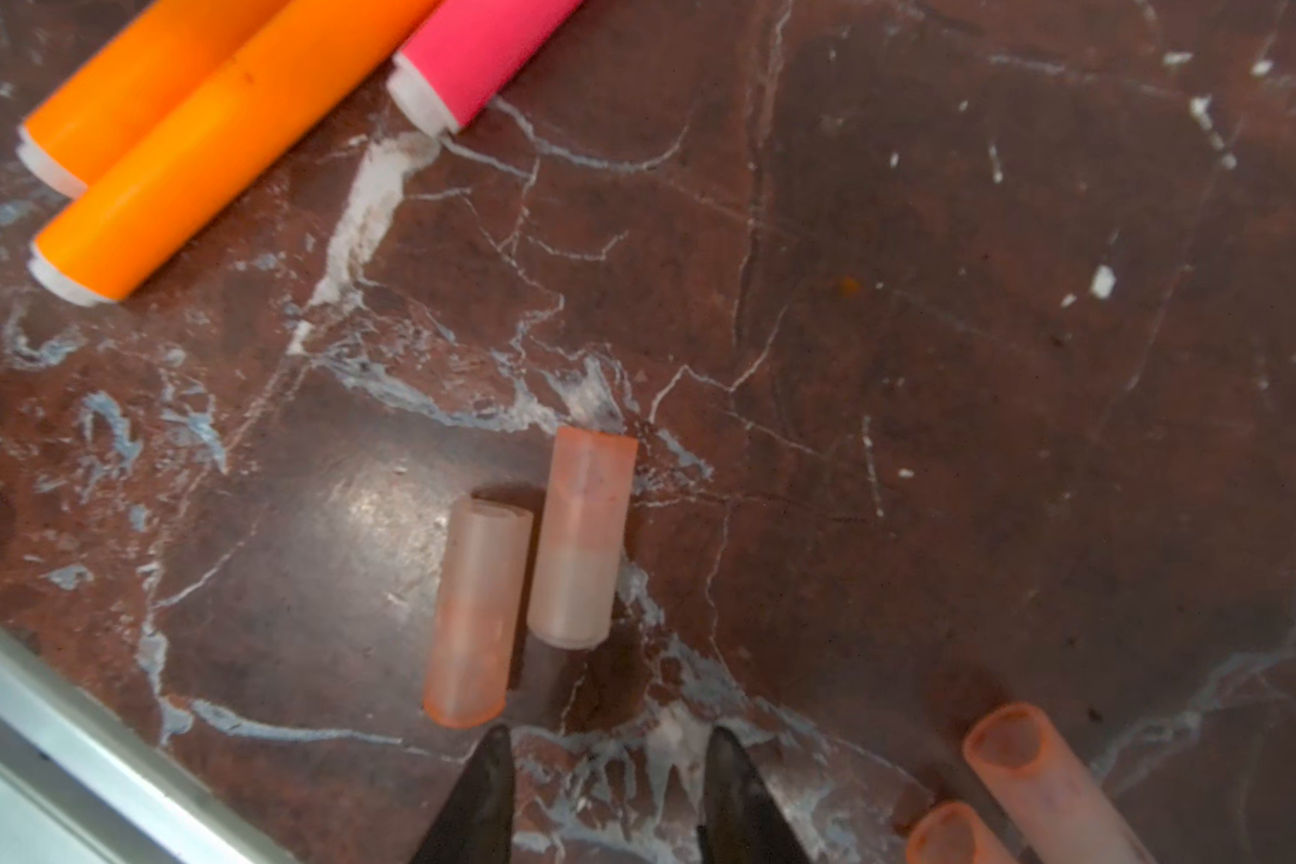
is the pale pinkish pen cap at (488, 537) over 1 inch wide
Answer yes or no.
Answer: No.
